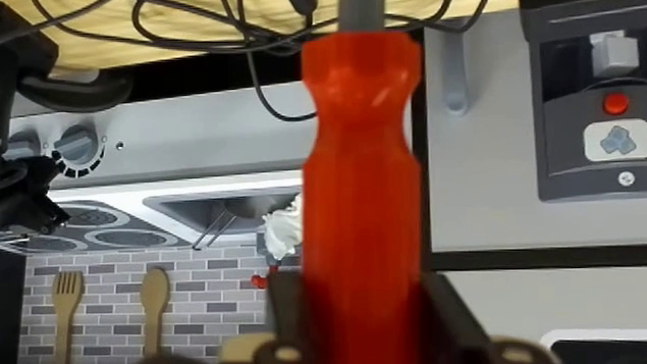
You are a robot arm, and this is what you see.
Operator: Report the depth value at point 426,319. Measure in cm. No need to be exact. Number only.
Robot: 16
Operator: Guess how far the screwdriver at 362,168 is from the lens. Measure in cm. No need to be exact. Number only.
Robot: 16
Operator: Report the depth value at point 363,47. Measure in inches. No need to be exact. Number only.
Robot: 6
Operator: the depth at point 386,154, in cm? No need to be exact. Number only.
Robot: 16
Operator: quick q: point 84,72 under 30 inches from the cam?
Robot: Yes
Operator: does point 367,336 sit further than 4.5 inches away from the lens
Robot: Yes
